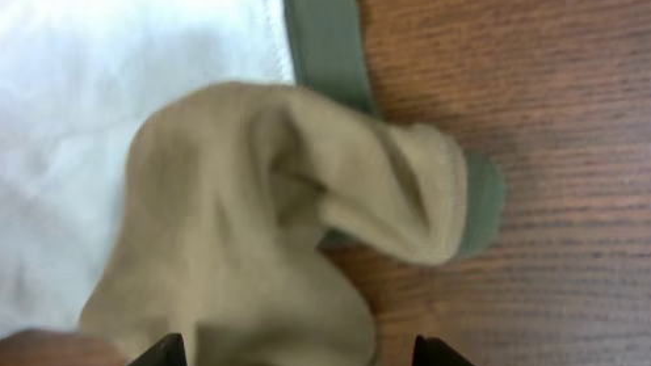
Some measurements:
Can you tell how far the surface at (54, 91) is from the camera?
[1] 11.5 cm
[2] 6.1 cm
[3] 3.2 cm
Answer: 1
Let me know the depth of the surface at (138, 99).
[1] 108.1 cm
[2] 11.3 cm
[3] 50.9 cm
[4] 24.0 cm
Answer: 2
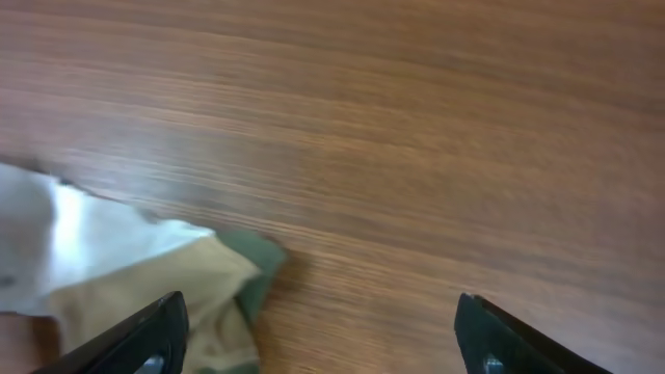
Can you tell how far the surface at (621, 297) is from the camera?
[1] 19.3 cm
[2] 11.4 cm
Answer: 1
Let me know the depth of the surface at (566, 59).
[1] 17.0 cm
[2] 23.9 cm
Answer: 2
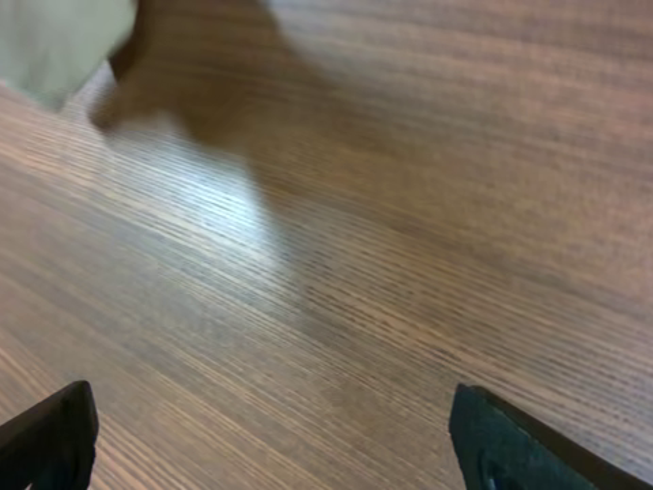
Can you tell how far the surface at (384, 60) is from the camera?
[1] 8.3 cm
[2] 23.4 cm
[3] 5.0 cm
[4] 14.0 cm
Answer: 2
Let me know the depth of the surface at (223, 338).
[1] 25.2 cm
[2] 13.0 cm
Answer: 1
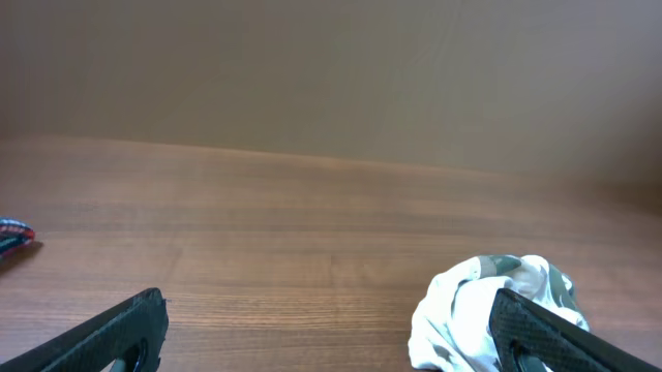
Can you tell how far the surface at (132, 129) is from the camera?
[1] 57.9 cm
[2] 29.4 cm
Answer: 1
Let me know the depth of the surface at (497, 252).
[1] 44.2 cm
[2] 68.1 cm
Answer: 1
